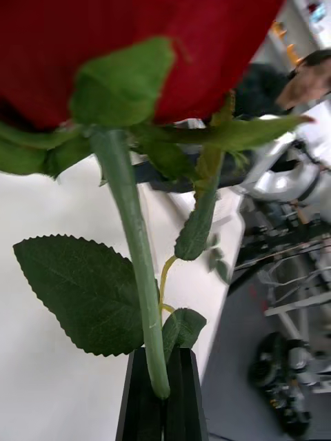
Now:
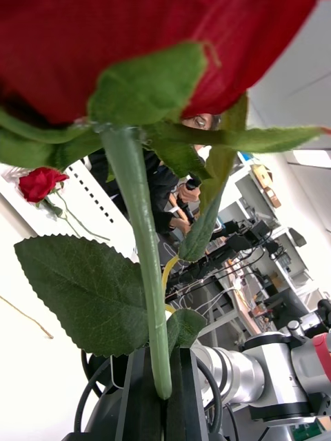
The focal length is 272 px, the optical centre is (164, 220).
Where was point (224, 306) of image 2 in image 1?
[317, 287]
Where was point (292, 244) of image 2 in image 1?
out of view
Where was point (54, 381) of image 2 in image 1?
[168, 301]
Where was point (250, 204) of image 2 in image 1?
out of view
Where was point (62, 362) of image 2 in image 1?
[174, 289]
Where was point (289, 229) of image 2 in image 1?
out of view
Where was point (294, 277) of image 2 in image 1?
out of view
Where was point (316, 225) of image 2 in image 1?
out of view
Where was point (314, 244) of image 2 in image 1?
out of view
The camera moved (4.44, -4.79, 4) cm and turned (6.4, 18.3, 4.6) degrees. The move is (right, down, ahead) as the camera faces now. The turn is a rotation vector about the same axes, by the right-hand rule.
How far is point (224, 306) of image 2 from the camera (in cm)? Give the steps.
Same point in image 1: (317, 287)
Lens distortion: small
With the camera's turn undone = (317, 287) rotated by (-6.4, -18.3, -4.6) degrees = (225, 302)
Shift in y = 302 − 306 = -4 px, too small to triangulate
Depth by eye ≈ 391.7 cm
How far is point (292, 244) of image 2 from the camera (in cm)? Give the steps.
Same point in image 1: out of view, so can't triangulate
Depth by eye ≈ 478.6 cm
